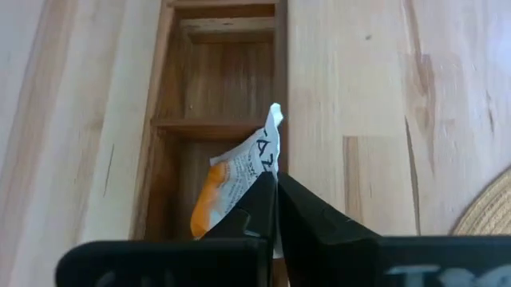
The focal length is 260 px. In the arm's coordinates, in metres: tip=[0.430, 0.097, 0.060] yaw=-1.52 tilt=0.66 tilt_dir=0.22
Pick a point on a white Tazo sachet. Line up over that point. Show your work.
White Tazo sachet: at (238, 167)
Going straight down, the gripper lands at: (282, 197)
Error right in the picture ≈ -0.019 m
Error up in the picture ≈ 0.009 m
Picture right, in the arm's axes = (cos(yaw), sin(yaw)) = (cos(-1.52), sin(-1.52)) = (0.051, -0.999)
Picture up, in the arm's axes = (-sin(yaw), cos(yaw)) = (0.999, 0.051)
Move = error right · picture right + error up · picture up = -0.019 · (0.051, -0.999) + 0.009 · (0.999, 0.051) = (0.008, 0.019) m
Target = tip + move = (0.430, 0.097) + (0.008, 0.019) = (0.438, 0.116) m
Length of the move = √(0.008² + 0.019²) = 0.021 m
Already lined up (within 0.02 m)? 0.021 ≥ 0.02, so no
